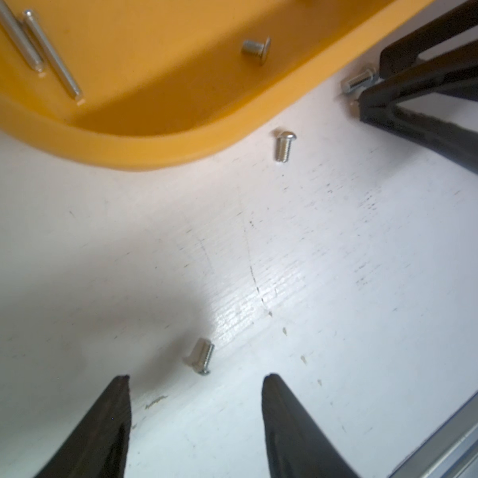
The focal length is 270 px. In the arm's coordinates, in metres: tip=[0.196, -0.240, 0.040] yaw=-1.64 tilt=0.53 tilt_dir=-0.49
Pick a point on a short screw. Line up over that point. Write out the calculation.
Short screw: pixel (202, 365)
Where the gripper would land: (184, 350)
Gap right in the image ≈ 0.007 m
Gap up in the image ≈ -0.006 m
Image right, in the arm's axes = (cos(yaw), sin(yaw)) = (cos(-1.64), sin(-1.64)) = (-0.069, -0.998)
Image up, in the arm's axes = (-sin(yaw), cos(yaw)) = (0.998, -0.069)
Move = gap right × image right + gap up × image up = 0.007 × (-0.069, -0.998) + (-0.006) × (0.998, -0.069) = (-0.006, -0.007) m
Goal = tip + move = (0.196, -0.240) + (-0.006, -0.007) = (0.190, -0.247) m
Length of the move = √((-0.006)² + (-0.007)²) = 0.009 m
Already lined up (within 0.02 m)? 0.009 < 0.02, so yes
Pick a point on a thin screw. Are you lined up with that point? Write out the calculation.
Thin screw: pixel (287, 136)
Where the gripper would land: (184, 350)
Gap right in the image ≈ 0.050 m
Gap up in the image ≈ 0.096 m
Image right, in the arm's axes = (cos(yaw), sin(yaw)) = (cos(-1.64), sin(-1.64)) = (-0.069, -0.998)
Image up, in the arm's axes = (-sin(yaw), cos(yaw)) = (0.998, -0.069)
Move = gap right × image right + gap up × image up = 0.050 × (-0.069, -0.998) + 0.096 × (0.998, -0.069) = (0.092, -0.057) m
Goal = tip + move = (0.196, -0.240) + (0.092, -0.057) = (0.288, -0.297) m
Length of the move = √(0.092² + (-0.057)²) = 0.108 m
Lined up (within 0.02 m)? 0.108 ≥ 0.02, so no
